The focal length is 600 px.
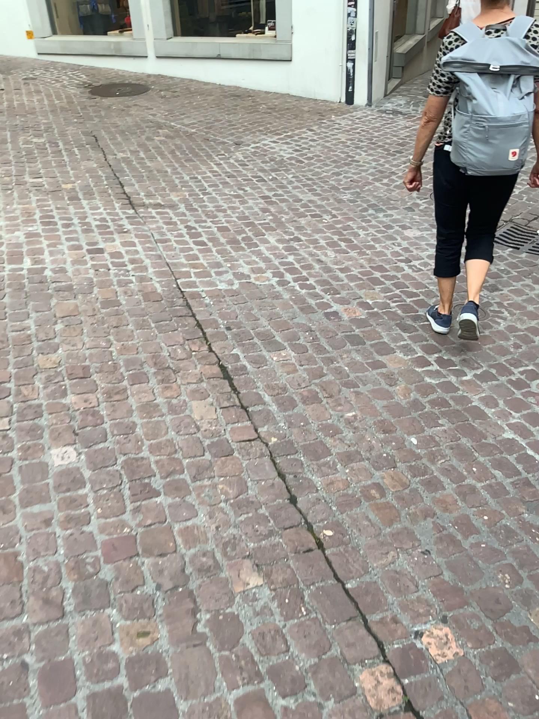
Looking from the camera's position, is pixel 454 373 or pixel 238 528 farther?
pixel 454 373

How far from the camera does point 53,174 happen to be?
447cm

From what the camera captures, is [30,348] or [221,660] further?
[30,348]

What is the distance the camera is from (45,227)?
3.61 m

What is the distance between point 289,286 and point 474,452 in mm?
1418

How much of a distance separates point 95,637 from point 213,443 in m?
0.79

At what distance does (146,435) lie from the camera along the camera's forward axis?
213cm

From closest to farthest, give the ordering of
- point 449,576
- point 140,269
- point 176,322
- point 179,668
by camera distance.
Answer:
1. point 179,668
2. point 449,576
3. point 176,322
4. point 140,269

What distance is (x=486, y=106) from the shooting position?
217 centimetres

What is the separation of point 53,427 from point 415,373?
59.3 inches

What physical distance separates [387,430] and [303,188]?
9.15 ft

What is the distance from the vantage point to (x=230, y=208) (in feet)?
13.7

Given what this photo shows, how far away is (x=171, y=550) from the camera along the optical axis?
1729 mm

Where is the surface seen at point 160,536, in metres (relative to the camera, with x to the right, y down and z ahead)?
(-0.32, 0.55, 1.77)

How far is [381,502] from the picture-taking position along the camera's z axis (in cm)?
197

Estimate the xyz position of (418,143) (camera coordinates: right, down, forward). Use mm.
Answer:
(629, -874, 2504)

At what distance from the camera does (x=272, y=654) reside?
1490mm

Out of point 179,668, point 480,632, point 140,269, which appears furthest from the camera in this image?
point 140,269

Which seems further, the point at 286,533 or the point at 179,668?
the point at 286,533

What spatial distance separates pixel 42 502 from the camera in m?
1.83

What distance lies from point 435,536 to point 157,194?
3.24 metres

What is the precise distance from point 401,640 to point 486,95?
1.85m

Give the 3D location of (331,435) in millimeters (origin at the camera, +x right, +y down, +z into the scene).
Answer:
(236, 313, 2236)
